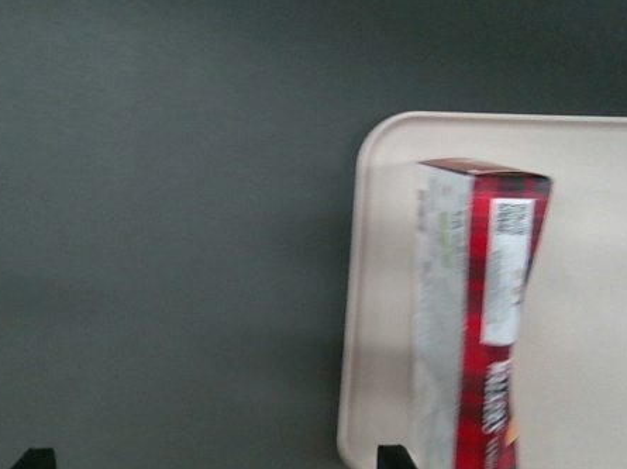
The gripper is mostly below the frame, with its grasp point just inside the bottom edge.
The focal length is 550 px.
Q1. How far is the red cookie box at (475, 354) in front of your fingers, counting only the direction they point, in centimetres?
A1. 12.3

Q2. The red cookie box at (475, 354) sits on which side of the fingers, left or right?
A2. right

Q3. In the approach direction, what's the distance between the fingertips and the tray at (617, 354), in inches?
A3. 8.5

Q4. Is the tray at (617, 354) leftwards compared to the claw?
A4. No.

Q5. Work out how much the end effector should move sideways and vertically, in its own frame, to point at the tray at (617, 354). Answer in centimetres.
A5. 27.2 right / 4.1 down

